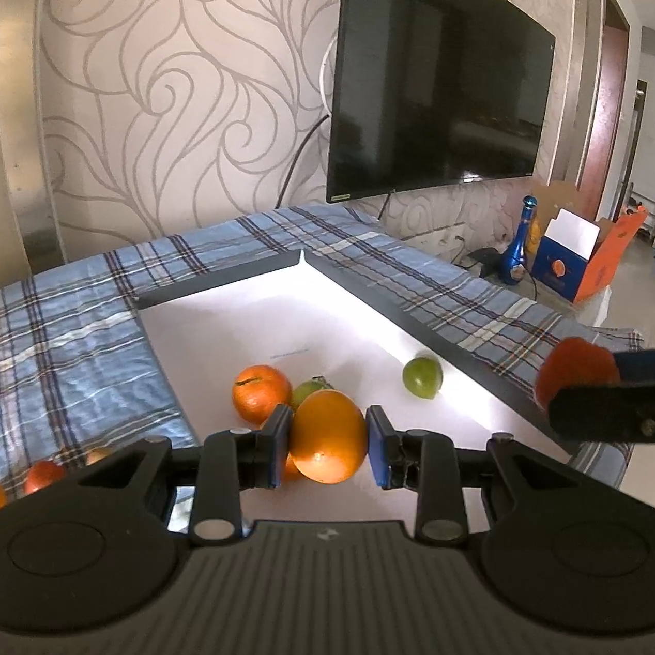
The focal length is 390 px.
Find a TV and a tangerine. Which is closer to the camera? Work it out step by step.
TV: pixel (433, 93), depth ≈ 68.2 cm
Tangerine: pixel (260, 393), depth ≈ 22.9 cm
Compare the depths: 22.9 < 68.2
Closer: tangerine
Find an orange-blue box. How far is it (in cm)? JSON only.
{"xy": [584, 259], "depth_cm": 108.8}
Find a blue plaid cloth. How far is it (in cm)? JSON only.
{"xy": [46, 335], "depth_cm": 29.9}
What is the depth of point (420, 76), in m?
0.632
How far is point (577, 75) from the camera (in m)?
1.213
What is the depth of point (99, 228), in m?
0.500
